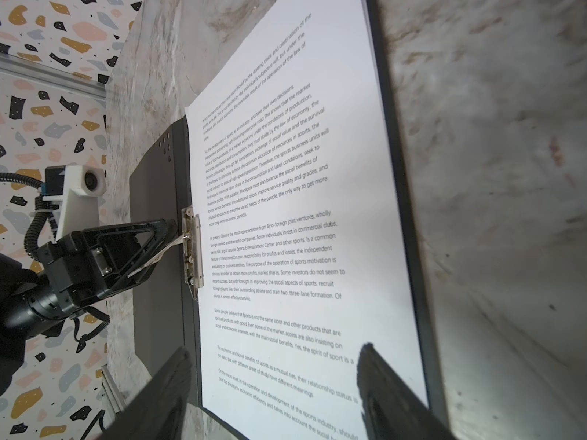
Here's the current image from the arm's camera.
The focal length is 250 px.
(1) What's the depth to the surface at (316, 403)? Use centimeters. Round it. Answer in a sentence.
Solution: The z-distance from the camera to the surface at (316, 403) is 15 cm.
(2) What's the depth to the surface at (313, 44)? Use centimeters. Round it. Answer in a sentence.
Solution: The z-distance from the camera to the surface at (313, 44) is 15 cm.
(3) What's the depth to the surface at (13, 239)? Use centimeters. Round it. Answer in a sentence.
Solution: The z-distance from the camera to the surface at (13, 239) is 54 cm.
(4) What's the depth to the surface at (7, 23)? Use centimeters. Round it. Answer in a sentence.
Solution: The z-distance from the camera to the surface at (7, 23) is 45 cm.
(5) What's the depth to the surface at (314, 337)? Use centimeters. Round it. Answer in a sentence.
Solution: The z-distance from the camera to the surface at (314, 337) is 15 cm.
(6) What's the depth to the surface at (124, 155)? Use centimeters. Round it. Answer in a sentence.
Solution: The z-distance from the camera to the surface at (124, 155) is 49 cm.
